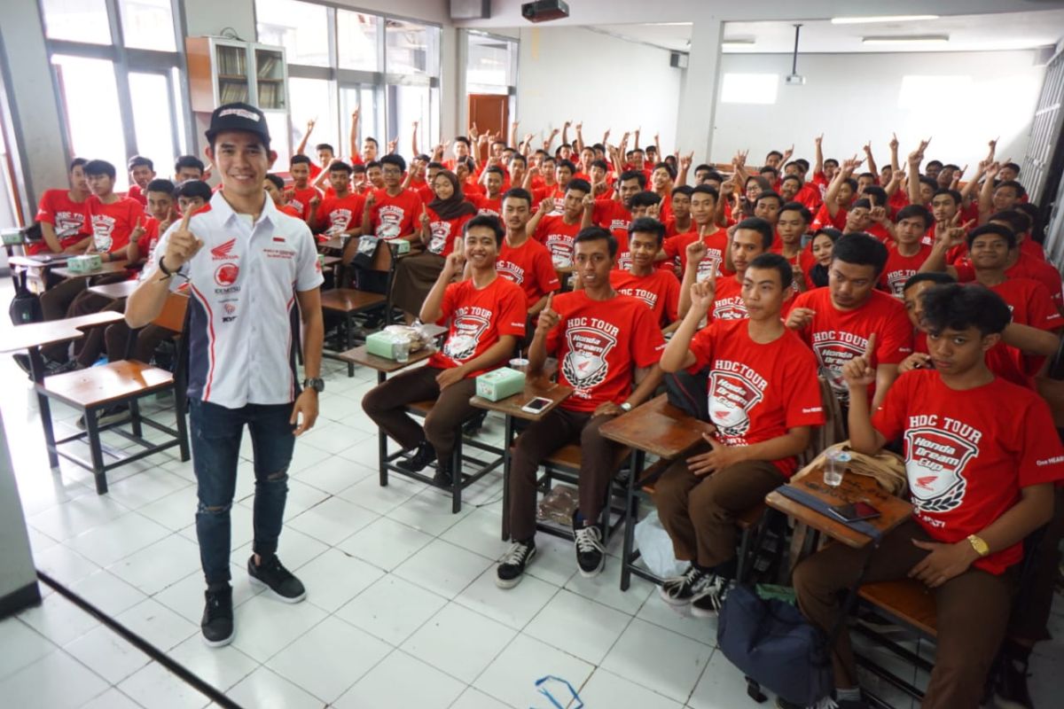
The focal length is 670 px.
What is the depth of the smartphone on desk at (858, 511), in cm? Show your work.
Edges: (833, 514), (876, 509)
Physical size ≈ 12.7 cm
Apparent size = √((876 − 833)² + (514 − 509)²) = 43 px
Depth = focal length × physical size / apparent size = 670 × 12.7 / 43 = 197.9 cm
